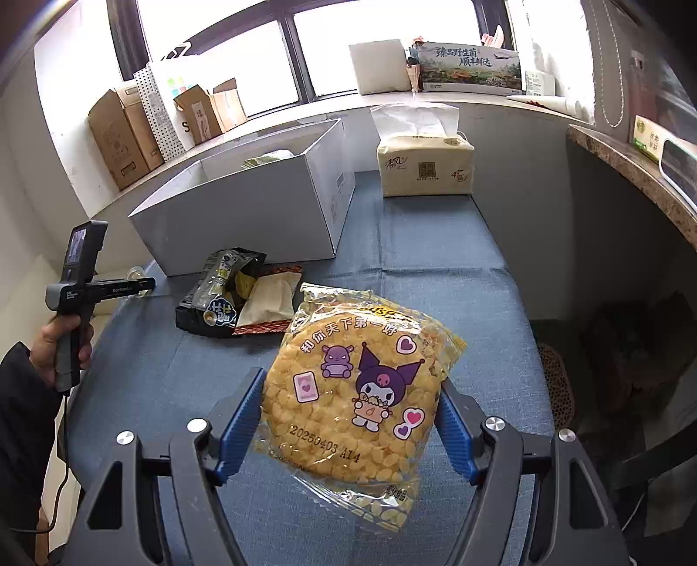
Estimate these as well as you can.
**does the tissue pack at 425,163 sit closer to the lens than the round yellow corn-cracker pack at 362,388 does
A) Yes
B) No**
B

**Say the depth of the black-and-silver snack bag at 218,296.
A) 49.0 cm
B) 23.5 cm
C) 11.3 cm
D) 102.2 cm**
B

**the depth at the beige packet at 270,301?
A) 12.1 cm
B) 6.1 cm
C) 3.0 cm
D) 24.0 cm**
D

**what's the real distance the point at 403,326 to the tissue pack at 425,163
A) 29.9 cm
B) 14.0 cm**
A

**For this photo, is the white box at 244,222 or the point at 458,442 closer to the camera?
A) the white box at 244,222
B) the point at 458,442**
B

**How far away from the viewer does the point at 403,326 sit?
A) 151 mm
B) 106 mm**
B

